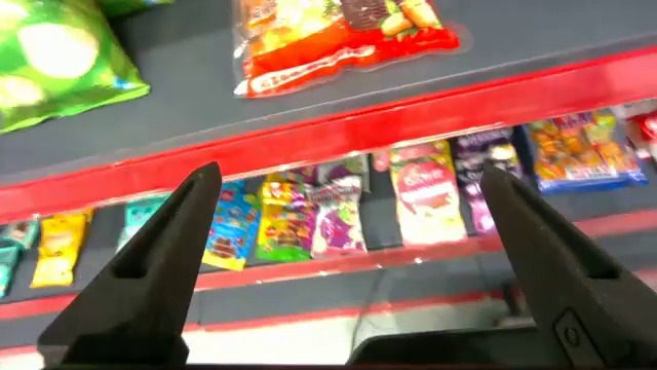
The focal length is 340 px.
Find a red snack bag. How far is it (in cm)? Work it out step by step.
Position in the image: (304, 37)
Endpoints: (236, 48), (453, 48)
Span in the image = 453 - 236 = 217 px
Real span ~ 18.3 cm
Distance from the camera = focal length * real span / span in the image = 340 * 18.3 / 217 = 28.7 cm
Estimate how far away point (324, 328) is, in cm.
100.6
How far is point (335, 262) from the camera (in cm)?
65.7
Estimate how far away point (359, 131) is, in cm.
27.7
